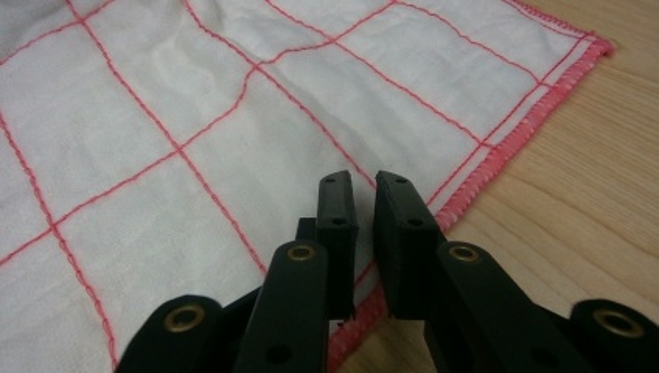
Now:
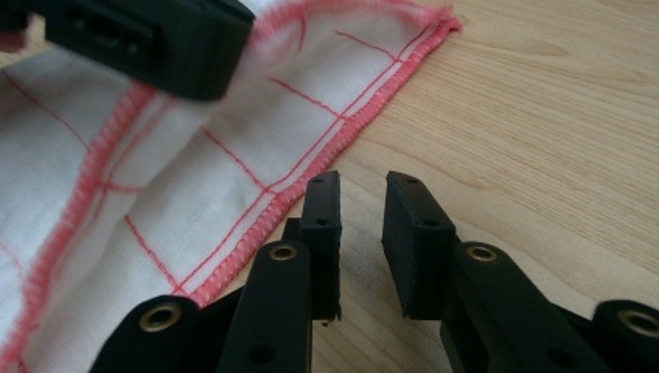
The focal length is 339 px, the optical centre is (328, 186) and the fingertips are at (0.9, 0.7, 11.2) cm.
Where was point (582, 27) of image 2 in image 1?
out of view
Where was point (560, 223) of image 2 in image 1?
out of view
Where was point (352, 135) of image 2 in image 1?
[499, 169]
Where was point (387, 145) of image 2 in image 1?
[542, 188]
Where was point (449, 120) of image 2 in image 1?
[613, 167]
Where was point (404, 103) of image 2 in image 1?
[556, 138]
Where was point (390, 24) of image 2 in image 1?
[531, 38]
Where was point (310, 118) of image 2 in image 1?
[447, 141]
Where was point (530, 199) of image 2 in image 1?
out of view
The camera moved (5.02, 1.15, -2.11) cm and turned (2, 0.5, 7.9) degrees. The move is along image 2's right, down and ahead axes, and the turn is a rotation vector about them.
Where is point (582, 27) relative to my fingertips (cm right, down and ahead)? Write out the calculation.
Same point in image 1: out of view, so can't triangulate
Depth by eye ≈ 17.3 cm
Right of the camera ≈ 13.1 cm
Down from the camera ≈ -8.2 cm
Offset = (right, down, depth) - fingertips = (13.1, -8.2, 17.3) - (0.9, 0.7, 11.2) = (12.2, -8.9, 6.1) cm
Between the fingers? no
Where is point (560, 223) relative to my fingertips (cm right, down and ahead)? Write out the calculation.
Same point in image 1: out of view, so can't triangulate
Depth by eye ≈ 11.9 cm
Right of the camera = (x - centre x) · depth / focal length = (560 - 328) · 11.9 / 339 = 8.1 cm
Down from the camera = (y - centre y) · depth / focal length = (223 - 186) · 11.9 / 339 = 1.3 cm
Offset = (right, down, depth) - fingertips = (8.1, 1.3, 11.9) - (0.9, 0.7, 11.2) = (7.2, 0.6, 0.7) cm
Between the fingers? no
